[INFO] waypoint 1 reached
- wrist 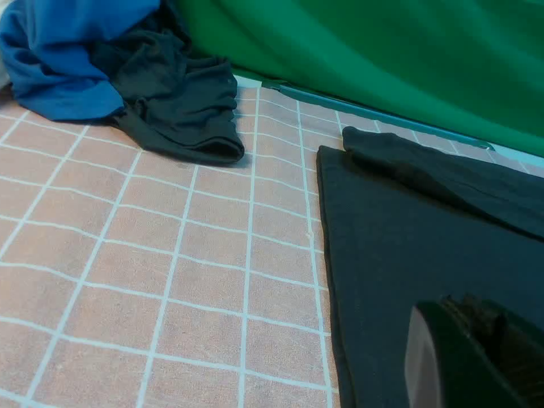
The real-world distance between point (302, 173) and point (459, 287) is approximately 6 in.
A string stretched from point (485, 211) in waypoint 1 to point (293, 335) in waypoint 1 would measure 11 in.
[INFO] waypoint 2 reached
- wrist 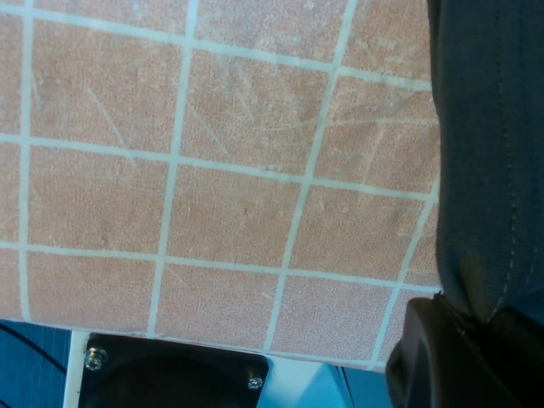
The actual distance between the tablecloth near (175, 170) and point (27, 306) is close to 3 in.
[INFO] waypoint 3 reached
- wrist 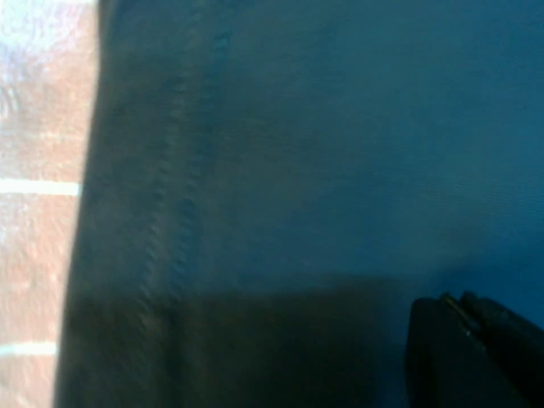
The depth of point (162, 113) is 4 in.
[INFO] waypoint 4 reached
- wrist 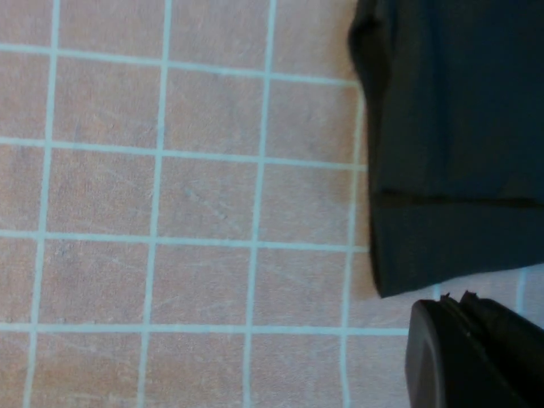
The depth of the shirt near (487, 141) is 10 in.
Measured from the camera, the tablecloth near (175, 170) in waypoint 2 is 7 in away.
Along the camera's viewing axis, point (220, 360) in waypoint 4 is 9 in out.
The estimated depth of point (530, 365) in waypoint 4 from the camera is 4 in.
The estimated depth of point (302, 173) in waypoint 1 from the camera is 18 in.
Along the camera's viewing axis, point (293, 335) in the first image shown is 12 in out.
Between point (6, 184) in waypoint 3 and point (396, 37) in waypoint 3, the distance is 4 in.
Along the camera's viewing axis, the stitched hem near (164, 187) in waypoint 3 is 5 in out.
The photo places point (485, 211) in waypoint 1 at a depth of 19 in.
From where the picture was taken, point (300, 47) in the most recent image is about 10 in away.
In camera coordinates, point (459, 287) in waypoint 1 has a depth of 15 in.
